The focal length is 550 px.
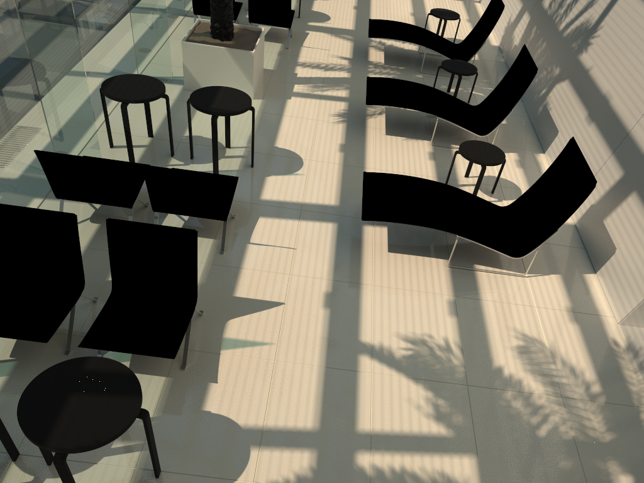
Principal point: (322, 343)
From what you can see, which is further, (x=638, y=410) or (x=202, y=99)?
(x=202, y=99)

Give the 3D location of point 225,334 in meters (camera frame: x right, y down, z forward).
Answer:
(-0.83, -0.08, 4.74)

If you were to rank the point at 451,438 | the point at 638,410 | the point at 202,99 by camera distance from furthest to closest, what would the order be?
the point at 202,99 → the point at 638,410 → the point at 451,438

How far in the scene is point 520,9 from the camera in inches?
401

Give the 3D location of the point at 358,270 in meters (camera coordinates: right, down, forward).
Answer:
(0.37, -0.73, 5.53)

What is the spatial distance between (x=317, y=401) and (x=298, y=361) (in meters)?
0.44

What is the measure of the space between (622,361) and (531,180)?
124 inches

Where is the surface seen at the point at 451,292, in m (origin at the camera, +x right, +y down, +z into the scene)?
(1.29, -0.51, 5.46)

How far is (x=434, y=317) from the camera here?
17.0 feet

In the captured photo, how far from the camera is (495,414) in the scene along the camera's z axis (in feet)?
14.7

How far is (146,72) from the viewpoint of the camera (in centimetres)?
795

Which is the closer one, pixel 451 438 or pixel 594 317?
pixel 451 438

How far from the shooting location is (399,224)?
6168mm

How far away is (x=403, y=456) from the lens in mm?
4097

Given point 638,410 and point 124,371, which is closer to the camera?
point 124,371

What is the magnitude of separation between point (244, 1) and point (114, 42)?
5.00 meters

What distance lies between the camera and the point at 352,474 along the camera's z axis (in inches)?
155

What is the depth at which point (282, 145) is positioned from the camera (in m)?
7.10

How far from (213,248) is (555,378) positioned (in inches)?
136

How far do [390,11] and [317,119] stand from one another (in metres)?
5.55

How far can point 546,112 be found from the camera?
8072 mm

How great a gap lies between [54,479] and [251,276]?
2.51 meters

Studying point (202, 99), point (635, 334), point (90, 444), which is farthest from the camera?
point (202, 99)
